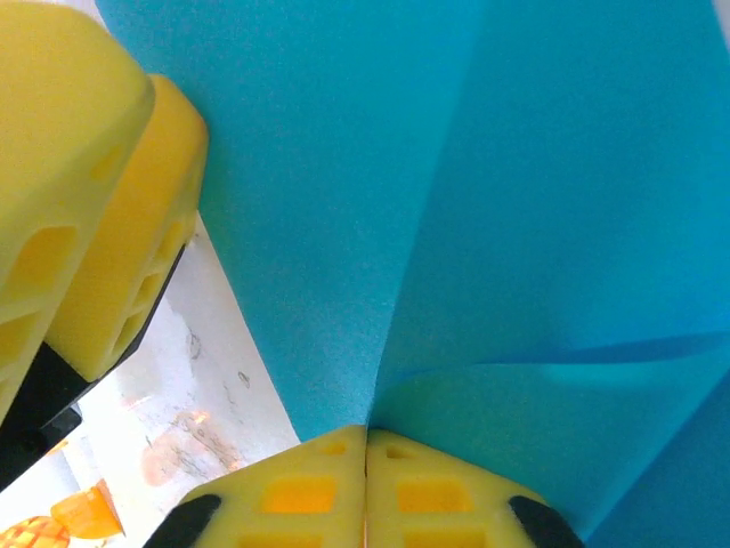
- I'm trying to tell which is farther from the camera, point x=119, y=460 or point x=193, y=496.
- point x=119, y=460
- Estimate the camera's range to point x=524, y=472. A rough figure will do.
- about 71 millimeters
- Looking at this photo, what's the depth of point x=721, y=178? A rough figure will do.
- about 43 millimeters
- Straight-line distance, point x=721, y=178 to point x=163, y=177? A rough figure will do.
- about 89 millimeters
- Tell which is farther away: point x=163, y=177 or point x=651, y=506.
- point x=163, y=177
